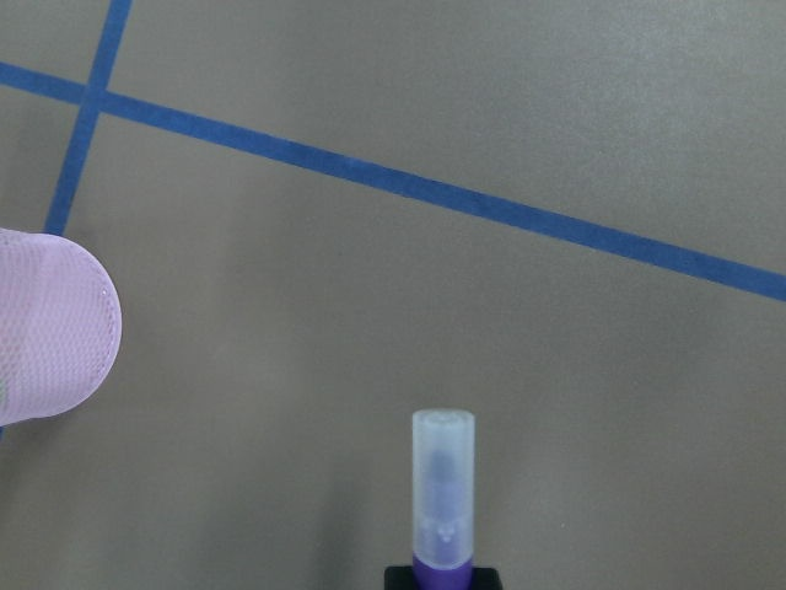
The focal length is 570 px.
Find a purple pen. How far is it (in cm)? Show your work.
Location: (443, 433)
Edge pixels: (413, 499), (472, 499)
Span in pixels = 472 - 413 = 59 px
True span ≈ 1.6 cm
Depth = focal length · true span / span in pixels = 570 · 1.6 / 59 = 15.5 cm
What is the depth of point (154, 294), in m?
0.256
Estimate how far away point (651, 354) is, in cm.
23.5
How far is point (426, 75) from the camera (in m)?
0.247
